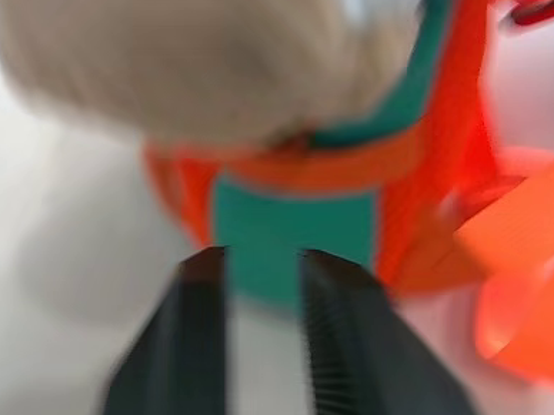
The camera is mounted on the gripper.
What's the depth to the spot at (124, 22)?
Maybe 8.9 cm.
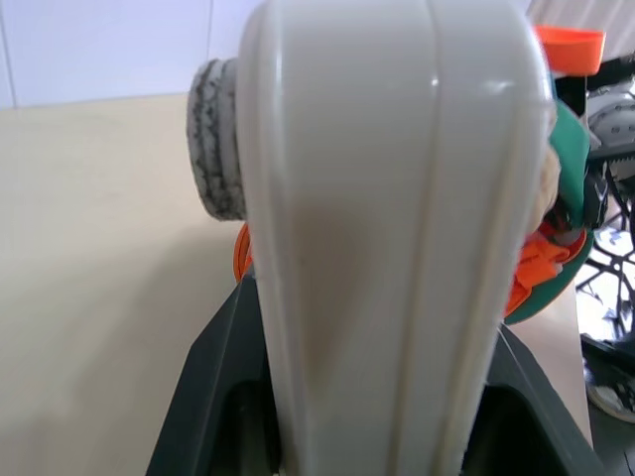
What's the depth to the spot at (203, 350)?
Maybe 6.5 cm.
